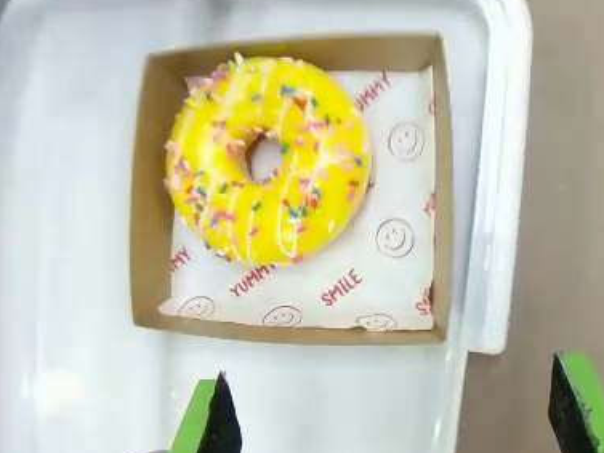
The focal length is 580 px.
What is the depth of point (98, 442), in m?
0.278
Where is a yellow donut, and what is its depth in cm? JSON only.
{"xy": [281, 218], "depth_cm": 23.7}
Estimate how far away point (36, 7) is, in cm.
29.6
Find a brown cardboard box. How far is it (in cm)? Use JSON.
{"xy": [399, 50], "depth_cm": 25.0}
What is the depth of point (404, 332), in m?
0.238
